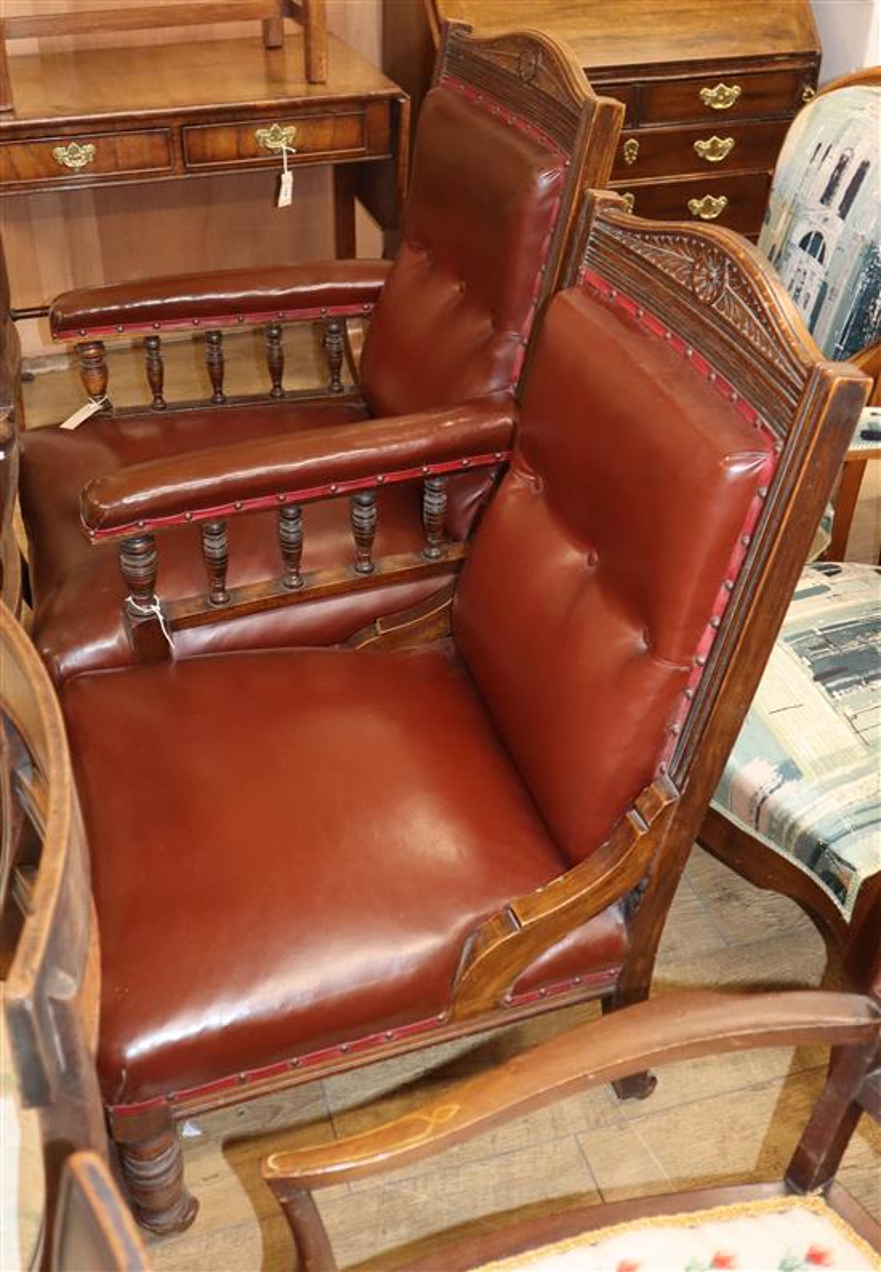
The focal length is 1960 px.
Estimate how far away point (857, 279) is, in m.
2.580
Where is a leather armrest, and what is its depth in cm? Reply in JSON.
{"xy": [295, 468], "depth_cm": 220.3}
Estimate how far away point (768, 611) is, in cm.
182.2
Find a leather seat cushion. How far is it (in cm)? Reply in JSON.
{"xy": [293, 851], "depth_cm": 196.0}
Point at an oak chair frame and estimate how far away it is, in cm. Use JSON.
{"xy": [718, 691], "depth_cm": 187.1}
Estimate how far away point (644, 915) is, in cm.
201.4
